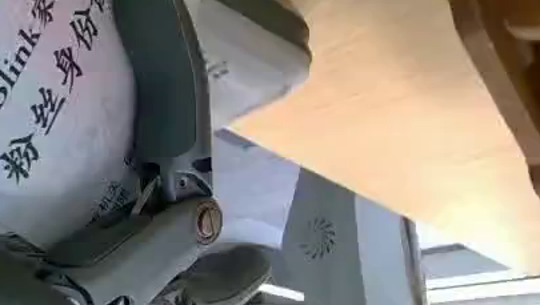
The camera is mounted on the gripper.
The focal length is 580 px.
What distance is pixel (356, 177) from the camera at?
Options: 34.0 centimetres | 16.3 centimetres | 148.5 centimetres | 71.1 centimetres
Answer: 34.0 centimetres
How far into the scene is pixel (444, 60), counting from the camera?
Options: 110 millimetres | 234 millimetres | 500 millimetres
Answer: 234 millimetres
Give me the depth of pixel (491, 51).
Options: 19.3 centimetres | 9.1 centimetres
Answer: 9.1 centimetres
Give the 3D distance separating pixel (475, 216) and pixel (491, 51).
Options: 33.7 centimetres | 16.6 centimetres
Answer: 33.7 centimetres
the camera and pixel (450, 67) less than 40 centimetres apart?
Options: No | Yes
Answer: Yes
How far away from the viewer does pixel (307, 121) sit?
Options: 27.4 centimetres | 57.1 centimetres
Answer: 27.4 centimetres
